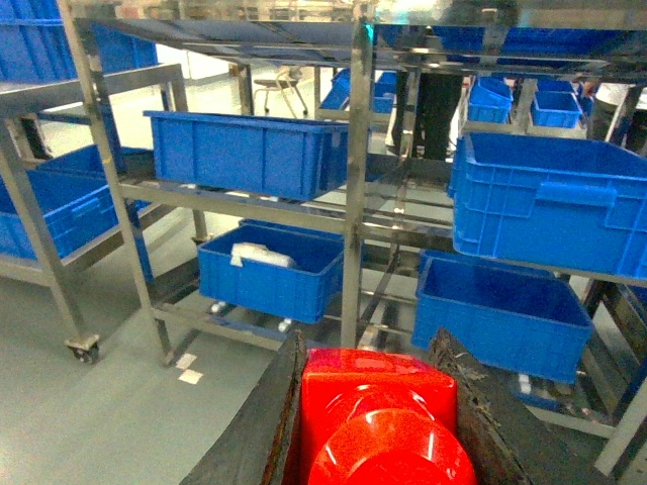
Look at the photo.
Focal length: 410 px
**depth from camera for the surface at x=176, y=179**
~1066mm

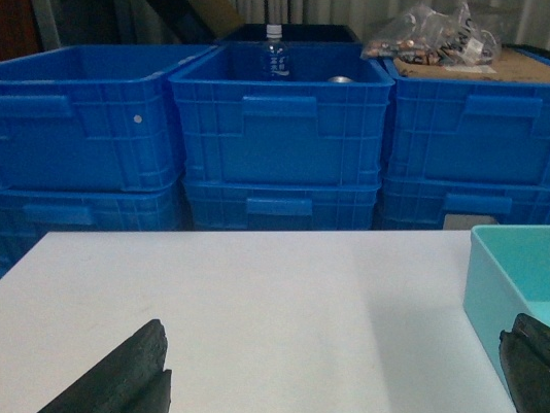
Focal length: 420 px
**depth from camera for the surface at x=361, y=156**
~615mm

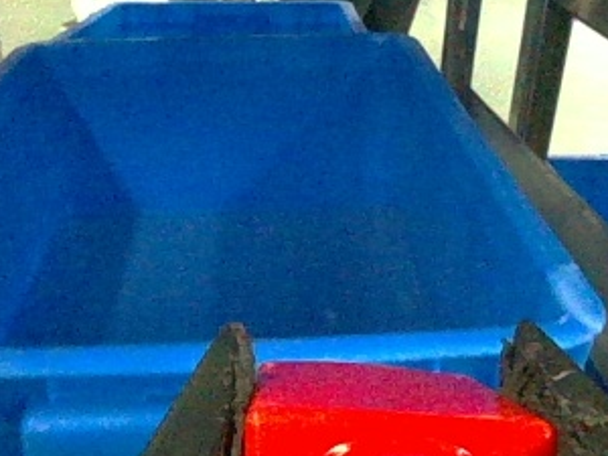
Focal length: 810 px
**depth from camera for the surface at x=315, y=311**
~614mm

